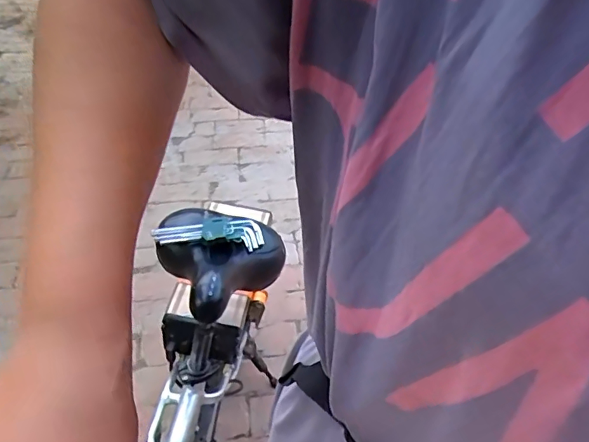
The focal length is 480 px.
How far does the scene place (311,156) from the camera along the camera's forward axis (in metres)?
0.297

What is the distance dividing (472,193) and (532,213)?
20mm

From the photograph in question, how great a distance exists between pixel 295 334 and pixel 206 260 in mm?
910

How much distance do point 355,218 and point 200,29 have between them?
13.2 cm

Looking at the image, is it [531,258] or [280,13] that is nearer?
[531,258]

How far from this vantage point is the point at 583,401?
0.156 meters

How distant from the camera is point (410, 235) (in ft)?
0.657

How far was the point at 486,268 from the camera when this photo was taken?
163mm

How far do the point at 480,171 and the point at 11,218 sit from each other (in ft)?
7.745

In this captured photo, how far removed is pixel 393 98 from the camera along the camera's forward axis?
0.643 ft

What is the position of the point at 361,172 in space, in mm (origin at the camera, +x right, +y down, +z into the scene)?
(30, -22, 213)

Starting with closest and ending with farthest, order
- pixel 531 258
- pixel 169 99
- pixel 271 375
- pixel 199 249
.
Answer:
pixel 531 258, pixel 169 99, pixel 199 249, pixel 271 375

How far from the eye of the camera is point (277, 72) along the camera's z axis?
257mm

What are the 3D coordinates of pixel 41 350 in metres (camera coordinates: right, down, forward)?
(-0.103, 0.053, 0.199)

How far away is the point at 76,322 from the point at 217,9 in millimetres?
161

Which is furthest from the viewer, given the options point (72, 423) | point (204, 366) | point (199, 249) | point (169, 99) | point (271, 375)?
point (271, 375)

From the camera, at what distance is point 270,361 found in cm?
151.9

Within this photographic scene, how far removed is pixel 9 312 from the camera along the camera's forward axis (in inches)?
68.59

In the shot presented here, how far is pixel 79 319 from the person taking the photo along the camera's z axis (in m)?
0.206

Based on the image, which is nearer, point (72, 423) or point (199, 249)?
point (72, 423)

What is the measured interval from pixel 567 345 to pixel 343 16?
164 mm

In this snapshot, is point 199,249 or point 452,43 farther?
point 199,249

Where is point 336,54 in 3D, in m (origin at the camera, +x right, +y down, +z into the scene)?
(0.021, -0.081, 0.234)
